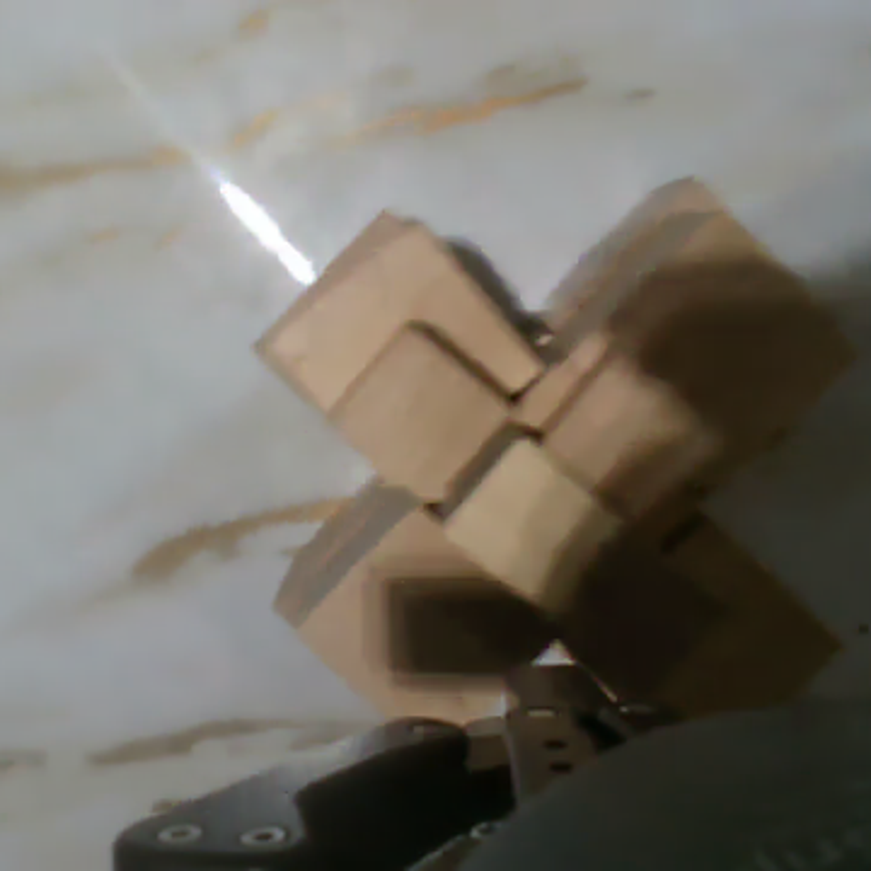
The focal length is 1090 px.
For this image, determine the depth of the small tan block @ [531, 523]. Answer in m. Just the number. 0.245
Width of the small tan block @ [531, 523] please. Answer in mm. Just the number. 31
